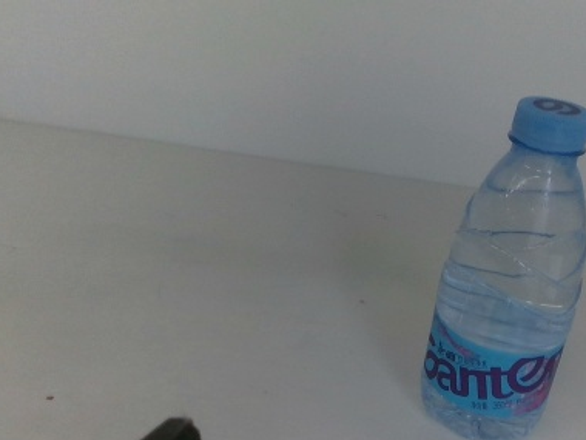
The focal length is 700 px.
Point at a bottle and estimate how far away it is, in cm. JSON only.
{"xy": [511, 272], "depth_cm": 29.8}
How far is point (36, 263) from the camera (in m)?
0.44
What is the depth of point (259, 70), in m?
0.59
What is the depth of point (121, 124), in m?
0.62
